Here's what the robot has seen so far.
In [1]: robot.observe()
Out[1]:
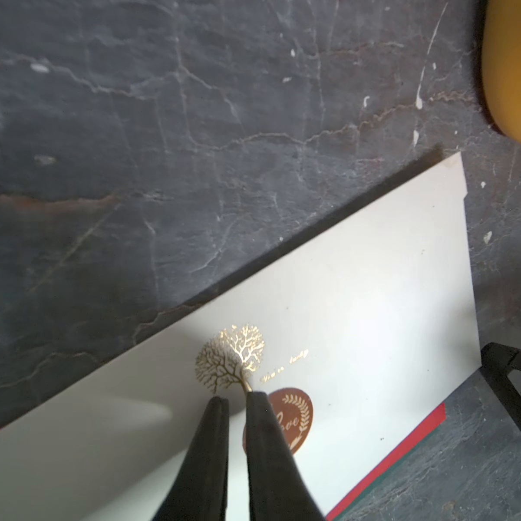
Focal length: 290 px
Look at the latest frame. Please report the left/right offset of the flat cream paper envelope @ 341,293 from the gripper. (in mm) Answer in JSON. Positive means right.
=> {"right_mm": 40}
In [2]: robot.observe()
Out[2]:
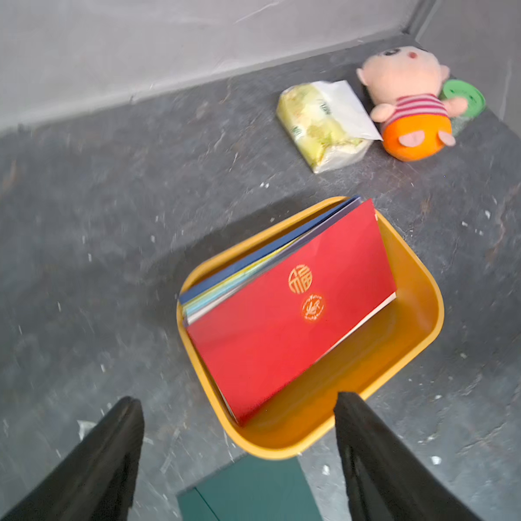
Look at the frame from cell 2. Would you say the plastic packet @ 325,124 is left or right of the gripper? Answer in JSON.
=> {"answer": "right"}
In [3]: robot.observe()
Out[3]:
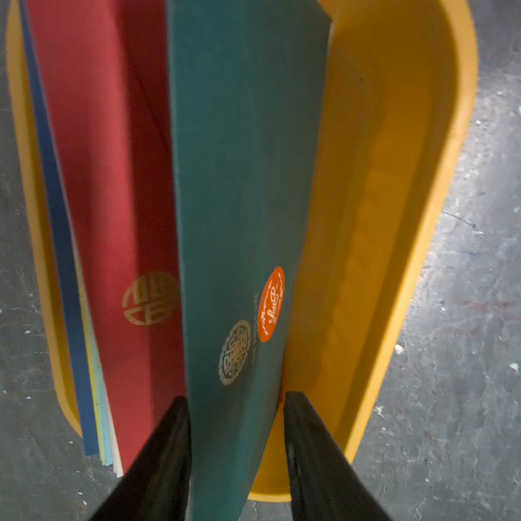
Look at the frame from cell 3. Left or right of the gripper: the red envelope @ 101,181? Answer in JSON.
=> {"answer": "left"}
